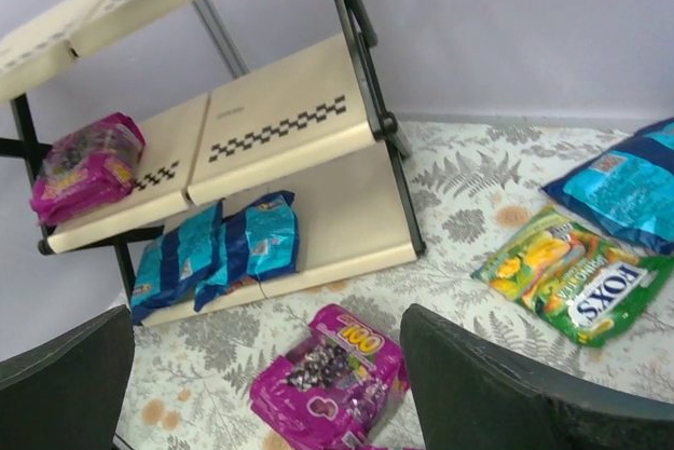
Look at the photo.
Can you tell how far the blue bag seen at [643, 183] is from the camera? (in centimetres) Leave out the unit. 52.3
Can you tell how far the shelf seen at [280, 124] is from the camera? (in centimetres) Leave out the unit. 57.7
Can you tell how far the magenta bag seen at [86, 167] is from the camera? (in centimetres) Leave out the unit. 61.0
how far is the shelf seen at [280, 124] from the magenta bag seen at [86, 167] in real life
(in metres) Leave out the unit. 0.260
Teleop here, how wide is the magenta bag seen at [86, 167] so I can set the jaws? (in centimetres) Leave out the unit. 17.2
